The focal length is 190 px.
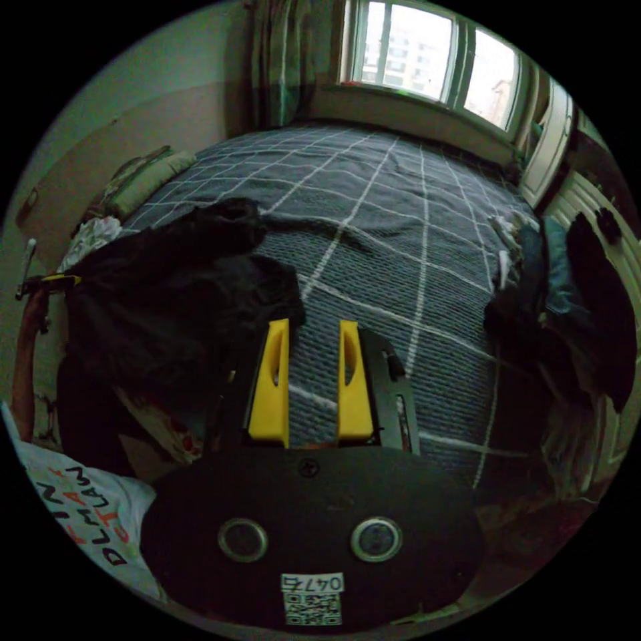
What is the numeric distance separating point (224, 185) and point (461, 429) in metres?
0.828

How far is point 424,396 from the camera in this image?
23.2cm

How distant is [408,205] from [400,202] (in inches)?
0.98

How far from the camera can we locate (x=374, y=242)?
35.0 cm

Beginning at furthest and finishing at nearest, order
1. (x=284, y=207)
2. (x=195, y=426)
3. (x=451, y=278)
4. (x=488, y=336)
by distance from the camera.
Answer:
(x=284, y=207) > (x=451, y=278) > (x=488, y=336) > (x=195, y=426)

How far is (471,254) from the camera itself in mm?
370

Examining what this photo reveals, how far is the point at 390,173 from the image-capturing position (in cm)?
54.5

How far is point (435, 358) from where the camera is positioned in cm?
25.6

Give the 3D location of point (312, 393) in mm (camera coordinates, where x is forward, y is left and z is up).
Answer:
(231, 14, -88)

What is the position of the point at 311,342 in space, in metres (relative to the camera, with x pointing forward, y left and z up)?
(0.259, 0.016, -0.025)

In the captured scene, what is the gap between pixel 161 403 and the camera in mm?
201

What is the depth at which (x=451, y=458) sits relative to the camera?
0.191 m

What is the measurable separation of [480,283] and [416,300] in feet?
0.660

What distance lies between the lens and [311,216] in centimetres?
36.8

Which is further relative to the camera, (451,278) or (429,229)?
(429,229)

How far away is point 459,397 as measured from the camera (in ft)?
0.754

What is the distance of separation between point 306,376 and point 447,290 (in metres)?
0.303

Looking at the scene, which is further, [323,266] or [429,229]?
[429,229]

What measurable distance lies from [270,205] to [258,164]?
359mm

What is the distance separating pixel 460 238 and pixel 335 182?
38.7 cm

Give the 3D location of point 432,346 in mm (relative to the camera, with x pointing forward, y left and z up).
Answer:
(265, -171, -35)

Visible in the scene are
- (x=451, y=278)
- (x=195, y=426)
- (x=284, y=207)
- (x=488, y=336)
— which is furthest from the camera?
(x=284, y=207)

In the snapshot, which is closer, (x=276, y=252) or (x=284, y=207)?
(x=276, y=252)
